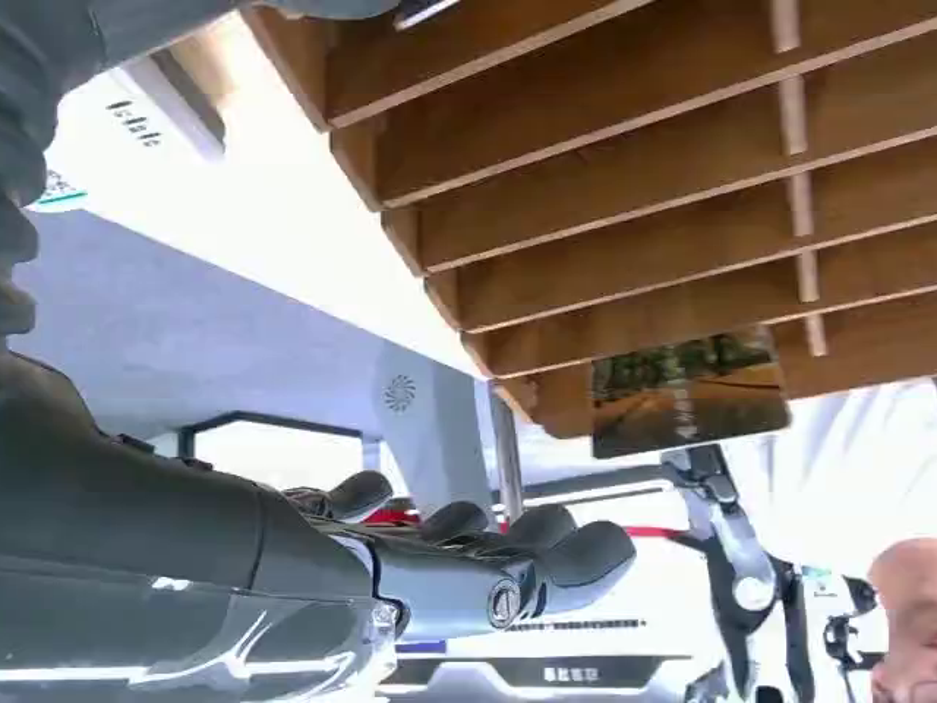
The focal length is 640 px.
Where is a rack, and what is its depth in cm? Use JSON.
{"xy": [719, 220], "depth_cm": 17.6}
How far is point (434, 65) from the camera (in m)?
0.143
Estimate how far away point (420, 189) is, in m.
0.164
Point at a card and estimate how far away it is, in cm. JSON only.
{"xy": [690, 387], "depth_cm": 18.7}
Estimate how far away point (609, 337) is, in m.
0.205
